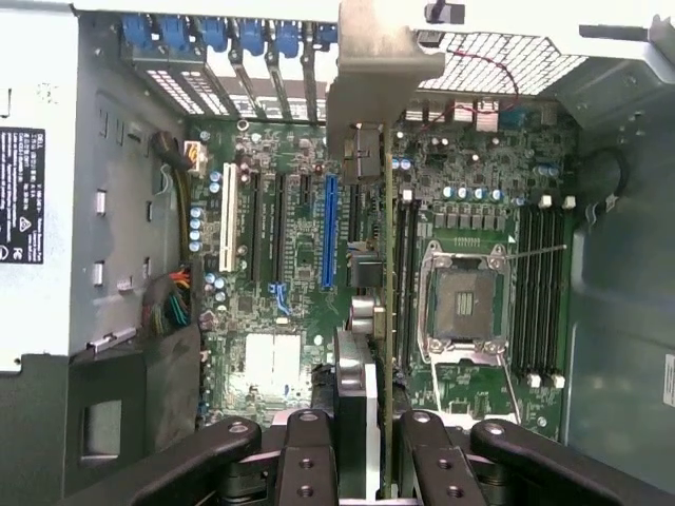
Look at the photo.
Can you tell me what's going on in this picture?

A robot gripper is reaching into an open computer case, seen from above. It holds a card edge-on over a green circuit board full of slots and small components. Bundled cables run along the left side of the case.

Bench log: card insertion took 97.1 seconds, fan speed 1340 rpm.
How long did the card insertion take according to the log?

The card insertion took 97.1 seconds.

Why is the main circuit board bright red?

It's actually green.

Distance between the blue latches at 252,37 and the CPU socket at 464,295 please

around 248 mm

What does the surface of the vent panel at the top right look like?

It is perforated with a regular grid of small openings.

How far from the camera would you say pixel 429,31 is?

around 196 mm

